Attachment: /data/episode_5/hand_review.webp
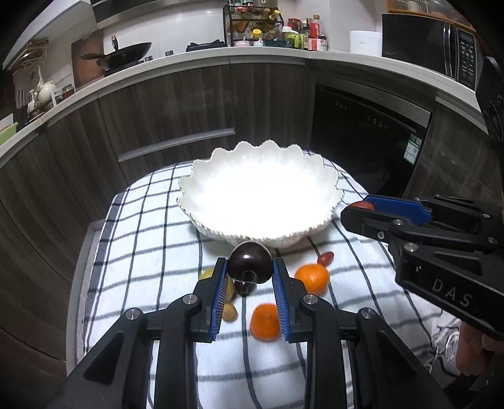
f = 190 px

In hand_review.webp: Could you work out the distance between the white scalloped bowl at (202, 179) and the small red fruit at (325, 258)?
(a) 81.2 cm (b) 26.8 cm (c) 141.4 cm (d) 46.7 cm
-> b
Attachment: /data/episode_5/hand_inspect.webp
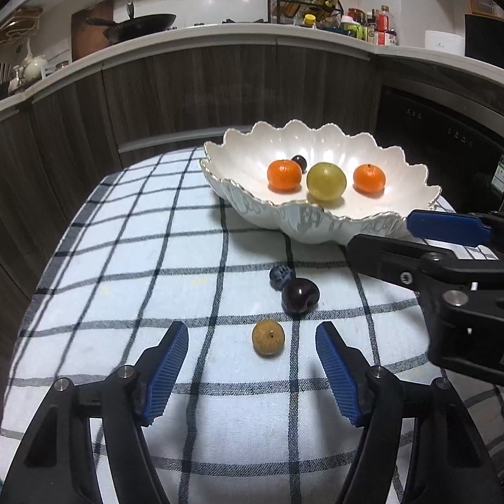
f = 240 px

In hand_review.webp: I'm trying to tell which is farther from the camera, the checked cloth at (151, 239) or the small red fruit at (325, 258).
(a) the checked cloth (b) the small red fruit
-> a
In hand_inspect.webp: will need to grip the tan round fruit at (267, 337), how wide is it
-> 2.1 cm.
